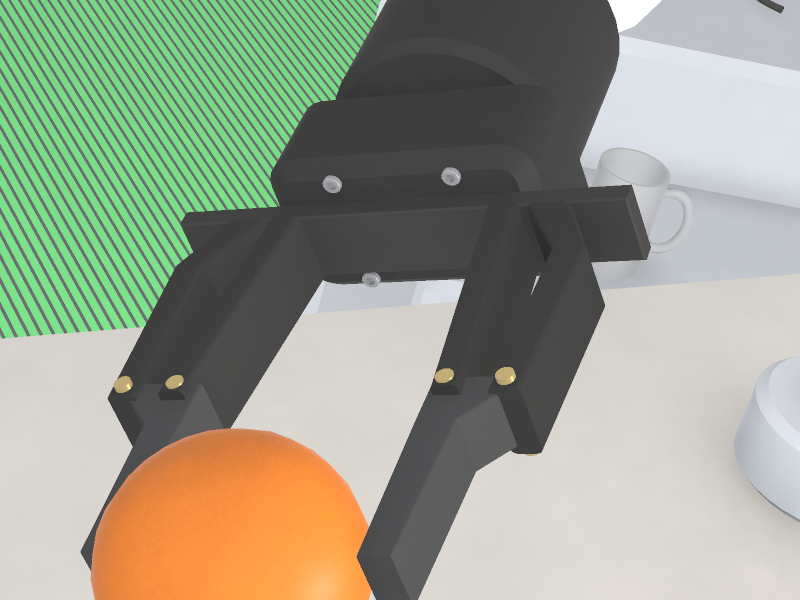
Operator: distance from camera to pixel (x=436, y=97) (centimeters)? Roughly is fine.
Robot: 57 cm
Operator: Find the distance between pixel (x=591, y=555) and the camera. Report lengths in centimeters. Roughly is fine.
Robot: 78 cm
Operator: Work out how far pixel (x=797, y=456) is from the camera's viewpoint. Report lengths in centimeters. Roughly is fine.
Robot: 82 cm
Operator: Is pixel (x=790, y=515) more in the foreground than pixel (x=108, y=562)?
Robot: No
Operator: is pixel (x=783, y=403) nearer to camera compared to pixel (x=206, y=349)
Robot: No
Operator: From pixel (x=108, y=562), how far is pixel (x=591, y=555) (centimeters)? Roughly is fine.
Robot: 36 cm
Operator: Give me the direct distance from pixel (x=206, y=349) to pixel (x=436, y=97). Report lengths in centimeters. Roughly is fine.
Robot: 10 cm
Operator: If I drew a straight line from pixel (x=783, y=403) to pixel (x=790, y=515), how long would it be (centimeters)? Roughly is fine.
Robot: 4 cm
